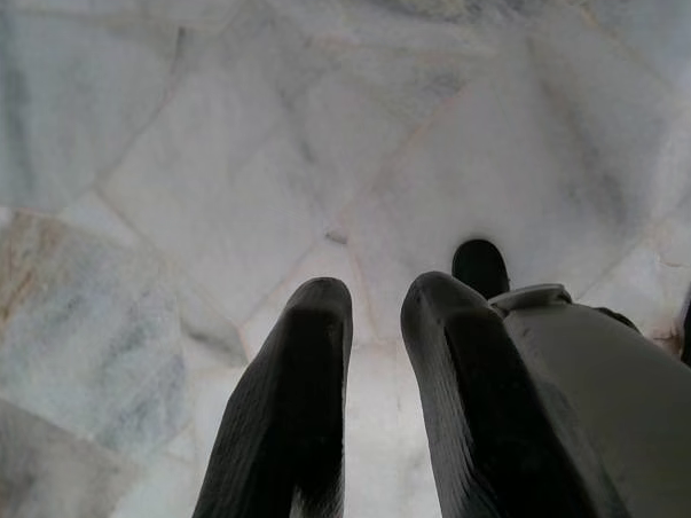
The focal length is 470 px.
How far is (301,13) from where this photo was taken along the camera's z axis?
0.647m

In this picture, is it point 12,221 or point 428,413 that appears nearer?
point 428,413

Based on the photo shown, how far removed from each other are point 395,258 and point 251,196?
8.87 inches

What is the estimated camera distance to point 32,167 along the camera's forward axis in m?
0.731

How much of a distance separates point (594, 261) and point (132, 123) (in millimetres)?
682

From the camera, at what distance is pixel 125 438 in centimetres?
73.7

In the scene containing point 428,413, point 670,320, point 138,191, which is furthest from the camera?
point 138,191

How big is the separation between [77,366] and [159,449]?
0.188 m

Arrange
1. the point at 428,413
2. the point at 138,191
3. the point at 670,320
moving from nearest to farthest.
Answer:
1. the point at 428,413
2. the point at 670,320
3. the point at 138,191

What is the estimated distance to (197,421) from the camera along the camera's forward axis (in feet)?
2.349

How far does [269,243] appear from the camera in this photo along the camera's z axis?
677 mm

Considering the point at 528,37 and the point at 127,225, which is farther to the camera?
the point at 127,225

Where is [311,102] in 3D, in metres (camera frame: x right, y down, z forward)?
(-0.048, -0.217, 0.649)

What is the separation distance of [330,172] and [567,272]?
13.58 inches

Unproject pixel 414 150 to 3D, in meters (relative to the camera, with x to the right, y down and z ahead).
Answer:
(0.092, -0.146, 0.631)

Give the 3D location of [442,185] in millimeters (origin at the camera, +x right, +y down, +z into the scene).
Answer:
(130, -99, 629)

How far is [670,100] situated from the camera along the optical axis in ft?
1.923

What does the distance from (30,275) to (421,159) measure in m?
0.636

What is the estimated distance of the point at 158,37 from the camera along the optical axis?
685 mm

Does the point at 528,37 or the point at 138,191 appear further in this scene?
the point at 138,191

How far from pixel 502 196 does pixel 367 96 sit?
22.6cm

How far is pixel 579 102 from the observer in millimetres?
600

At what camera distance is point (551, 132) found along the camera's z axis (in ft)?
1.988
